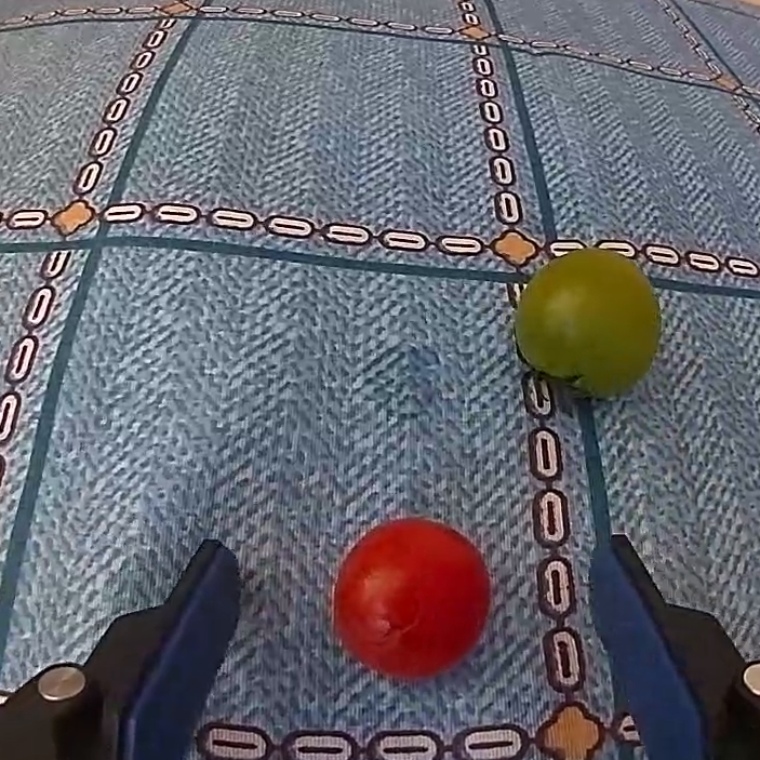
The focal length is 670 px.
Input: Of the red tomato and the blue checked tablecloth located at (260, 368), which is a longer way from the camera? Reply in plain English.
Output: Looks like the blue checked tablecloth.
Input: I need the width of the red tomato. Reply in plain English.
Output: I'd estimate 0.028 meters.
